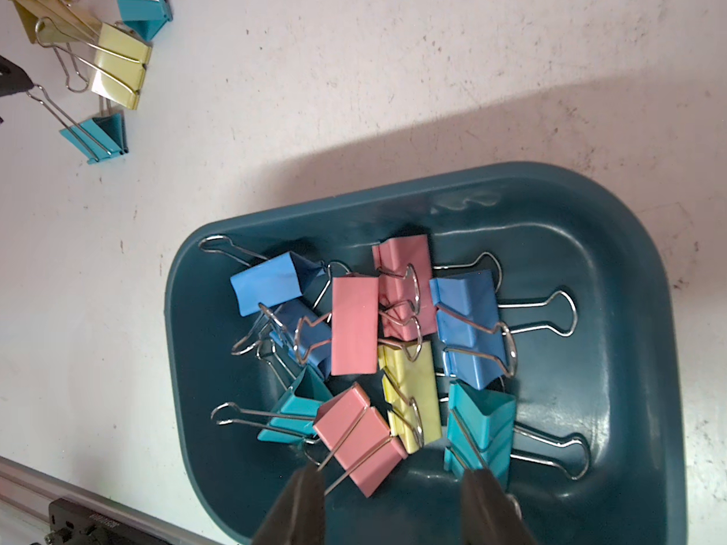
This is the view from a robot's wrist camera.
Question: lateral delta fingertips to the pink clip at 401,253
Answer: About 2 millimeters left.

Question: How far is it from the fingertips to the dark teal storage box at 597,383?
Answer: approx 133 millimeters

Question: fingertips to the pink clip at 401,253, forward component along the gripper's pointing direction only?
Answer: Roughly 128 millimeters.

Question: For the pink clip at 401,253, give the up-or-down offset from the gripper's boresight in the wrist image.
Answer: Shift 3 millimeters up to line up.

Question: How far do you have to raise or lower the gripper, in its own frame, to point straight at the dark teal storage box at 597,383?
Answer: It's 41 millimeters down.

